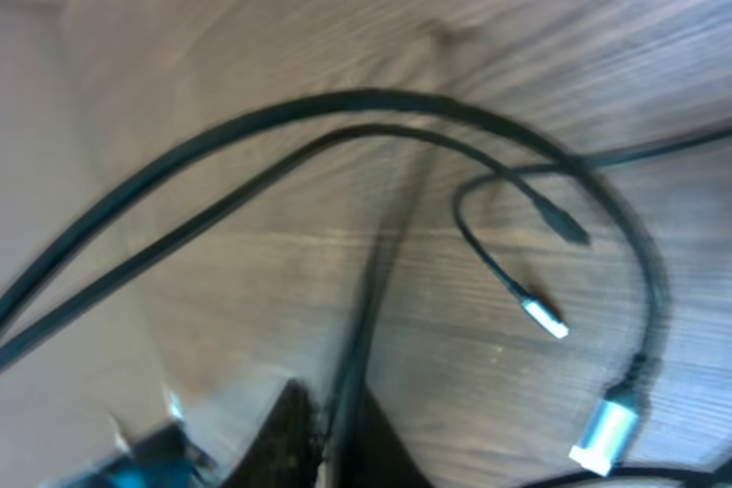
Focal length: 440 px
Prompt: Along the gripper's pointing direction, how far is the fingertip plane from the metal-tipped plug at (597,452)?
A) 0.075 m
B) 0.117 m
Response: B

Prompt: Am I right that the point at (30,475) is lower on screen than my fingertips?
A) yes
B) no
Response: A

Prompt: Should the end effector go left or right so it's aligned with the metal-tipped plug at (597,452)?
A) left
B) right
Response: B

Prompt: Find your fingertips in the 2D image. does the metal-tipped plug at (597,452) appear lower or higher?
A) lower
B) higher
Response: A

